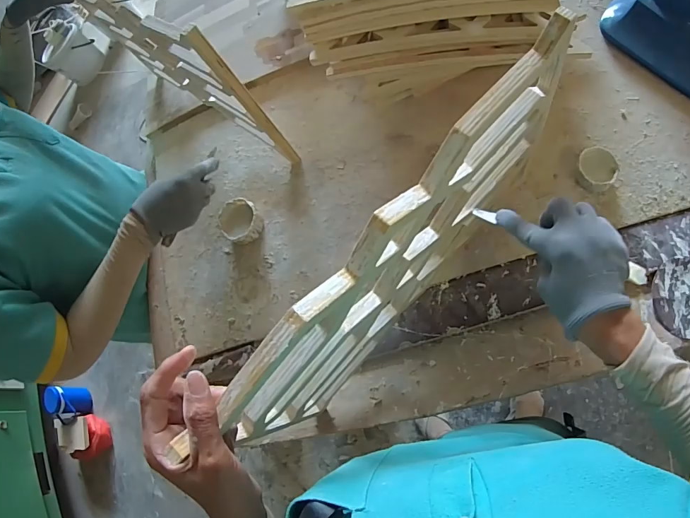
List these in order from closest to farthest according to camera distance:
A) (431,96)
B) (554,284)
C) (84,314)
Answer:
(554,284) < (84,314) < (431,96)

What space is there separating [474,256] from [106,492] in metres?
1.900

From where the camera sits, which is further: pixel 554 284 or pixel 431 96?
pixel 431 96

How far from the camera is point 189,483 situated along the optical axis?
25.3 cm

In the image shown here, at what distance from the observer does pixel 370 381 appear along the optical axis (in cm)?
56.5

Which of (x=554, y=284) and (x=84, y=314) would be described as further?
(x=84, y=314)

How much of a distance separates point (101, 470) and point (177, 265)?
1.432 meters

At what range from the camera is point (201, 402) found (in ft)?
0.865

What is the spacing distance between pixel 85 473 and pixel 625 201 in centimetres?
214.0

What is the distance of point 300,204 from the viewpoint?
0.661 m

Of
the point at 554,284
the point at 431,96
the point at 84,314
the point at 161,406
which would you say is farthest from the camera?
the point at 431,96

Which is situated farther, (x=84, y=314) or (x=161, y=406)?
(x=84, y=314)

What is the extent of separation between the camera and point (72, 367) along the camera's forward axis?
1.719ft

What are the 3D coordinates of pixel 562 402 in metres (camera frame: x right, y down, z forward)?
(0.679, 0.446, 1.188)

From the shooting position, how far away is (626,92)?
551 mm

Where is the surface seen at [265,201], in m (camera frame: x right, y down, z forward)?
(-0.128, -0.093, 0.686)

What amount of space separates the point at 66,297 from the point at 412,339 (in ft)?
1.642

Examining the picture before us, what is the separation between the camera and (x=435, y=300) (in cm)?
56.9

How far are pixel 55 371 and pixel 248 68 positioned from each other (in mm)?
591

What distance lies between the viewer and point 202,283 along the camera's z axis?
671mm

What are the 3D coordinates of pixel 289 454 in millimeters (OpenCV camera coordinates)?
(-210, 674, 1408)

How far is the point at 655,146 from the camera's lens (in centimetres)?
52.3

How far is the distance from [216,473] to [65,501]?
82.79 inches
